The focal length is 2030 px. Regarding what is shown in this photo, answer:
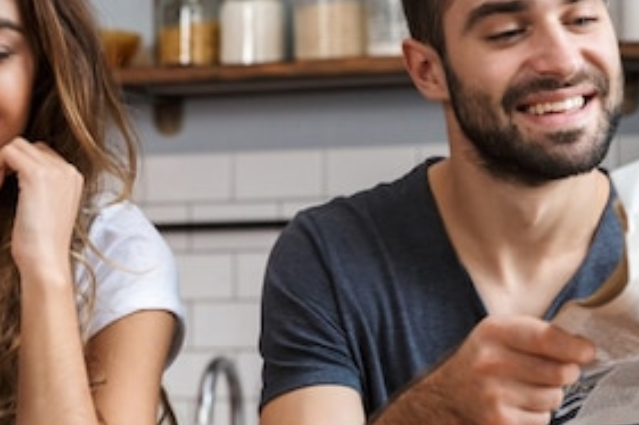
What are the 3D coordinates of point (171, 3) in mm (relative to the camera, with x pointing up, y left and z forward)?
(423, 299, 4114)

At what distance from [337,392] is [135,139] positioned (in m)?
0.55

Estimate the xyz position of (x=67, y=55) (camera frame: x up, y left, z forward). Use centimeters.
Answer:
(19, 30, 239)

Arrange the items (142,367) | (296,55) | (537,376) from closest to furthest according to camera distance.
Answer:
1. (537,376)
2. (142,367)
3. (296,55)

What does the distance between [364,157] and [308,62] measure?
31cm

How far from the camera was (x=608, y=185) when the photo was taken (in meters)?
2.40

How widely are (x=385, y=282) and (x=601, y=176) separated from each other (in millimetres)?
294

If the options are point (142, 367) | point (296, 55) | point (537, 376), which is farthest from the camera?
point (296, 55)

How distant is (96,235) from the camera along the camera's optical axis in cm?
238

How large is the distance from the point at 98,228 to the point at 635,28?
1.70 metres

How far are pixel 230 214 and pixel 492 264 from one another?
6.38ft

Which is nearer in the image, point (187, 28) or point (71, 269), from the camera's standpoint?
point (71, 269)

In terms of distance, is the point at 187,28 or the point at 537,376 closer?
the point at 537,376

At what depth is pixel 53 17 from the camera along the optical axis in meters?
2.38

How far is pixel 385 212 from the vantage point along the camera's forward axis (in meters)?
2.39

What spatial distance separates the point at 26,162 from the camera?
228 cm

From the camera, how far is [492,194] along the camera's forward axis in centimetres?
233

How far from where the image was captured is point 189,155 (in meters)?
4.29

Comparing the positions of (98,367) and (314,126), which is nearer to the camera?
(98,367)

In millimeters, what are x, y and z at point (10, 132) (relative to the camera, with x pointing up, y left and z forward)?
(94, 364, 2382)

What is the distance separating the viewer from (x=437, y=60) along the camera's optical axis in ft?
7.96

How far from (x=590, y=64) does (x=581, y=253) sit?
232 mm

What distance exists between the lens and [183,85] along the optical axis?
162 inches
